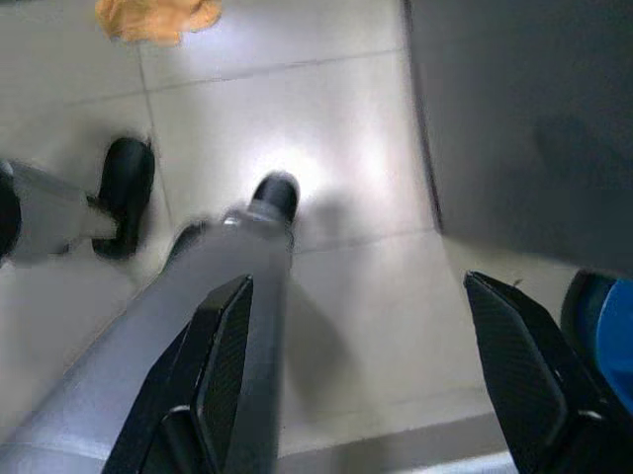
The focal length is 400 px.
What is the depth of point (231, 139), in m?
0.617
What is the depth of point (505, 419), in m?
0.089
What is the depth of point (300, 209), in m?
0.631
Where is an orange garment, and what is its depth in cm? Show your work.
Position in the image: (133, 20)
Edge pixels: (99, 22), (215, 22)
Apparent size = 215 − 99 = 116 px
Real size ≈ 16.1 cm
Depth = focal length × real size ÷ apparent size = 400 × 16.1 ÷ 116 = 55.5 cm
